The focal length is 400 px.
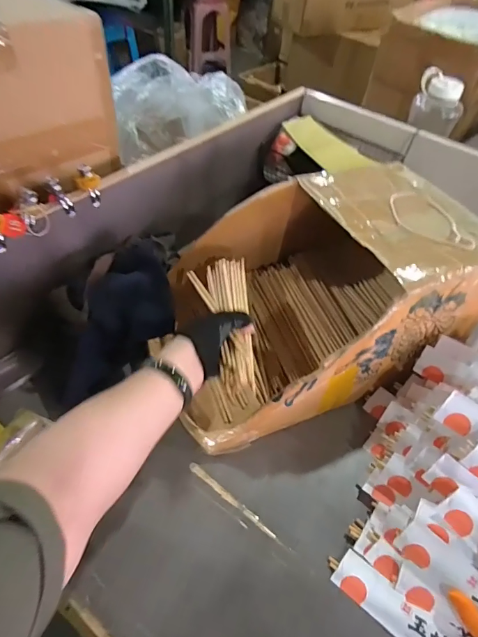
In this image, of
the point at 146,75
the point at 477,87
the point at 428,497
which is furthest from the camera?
the point at 477,87

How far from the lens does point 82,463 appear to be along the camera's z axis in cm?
32.8

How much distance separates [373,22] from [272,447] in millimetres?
1996

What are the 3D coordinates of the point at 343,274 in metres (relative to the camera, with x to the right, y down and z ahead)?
(0.194, -0.078, 0.760)

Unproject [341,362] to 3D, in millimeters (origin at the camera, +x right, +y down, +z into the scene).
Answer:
(134, 61, 522)

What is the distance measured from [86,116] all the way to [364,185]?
0.441 m

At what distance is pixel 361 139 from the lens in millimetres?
914

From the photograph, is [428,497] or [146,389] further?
[428,497]

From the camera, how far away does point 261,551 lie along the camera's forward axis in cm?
45.9

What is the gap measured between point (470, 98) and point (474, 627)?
49.66 inches

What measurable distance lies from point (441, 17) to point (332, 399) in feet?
4.319

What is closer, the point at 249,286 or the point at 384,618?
the point at 384,618

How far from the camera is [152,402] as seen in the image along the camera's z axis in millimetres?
383

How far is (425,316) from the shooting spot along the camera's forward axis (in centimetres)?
55.4

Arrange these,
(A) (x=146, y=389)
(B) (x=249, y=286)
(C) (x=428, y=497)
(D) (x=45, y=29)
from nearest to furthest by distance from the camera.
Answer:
1. (A) (x=146, y=389)
2. (C) (x=428, y=497)
3. (D) (x=45, y=29)
4. (B) (x=249, y=286)

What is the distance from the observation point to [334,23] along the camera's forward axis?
6.042ft

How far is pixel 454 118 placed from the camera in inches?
35.09

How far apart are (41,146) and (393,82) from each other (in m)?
1.107

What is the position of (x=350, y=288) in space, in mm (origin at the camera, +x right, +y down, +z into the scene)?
(202, -50, 738)

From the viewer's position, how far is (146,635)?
1.300 ft

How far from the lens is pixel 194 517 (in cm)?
48.0

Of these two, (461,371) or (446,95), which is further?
(446,95)

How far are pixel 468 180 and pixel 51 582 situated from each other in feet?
2.998
